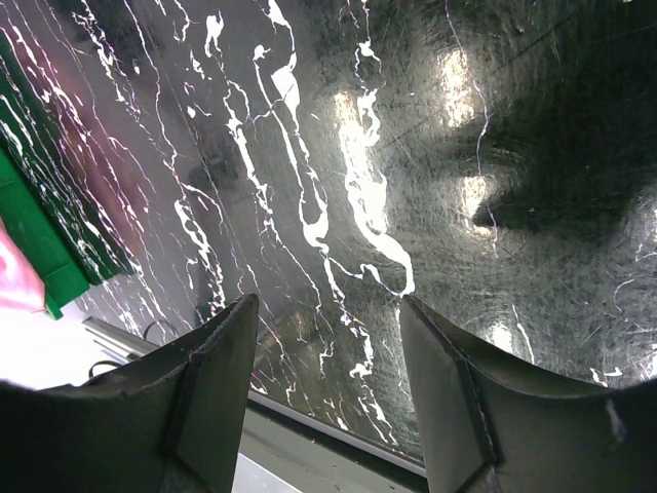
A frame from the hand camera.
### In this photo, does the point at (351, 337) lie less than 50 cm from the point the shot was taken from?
Yes.

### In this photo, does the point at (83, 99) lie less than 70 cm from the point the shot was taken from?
Yes.

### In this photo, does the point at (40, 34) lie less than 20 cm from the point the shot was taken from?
No.

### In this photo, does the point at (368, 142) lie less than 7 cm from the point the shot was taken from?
No.

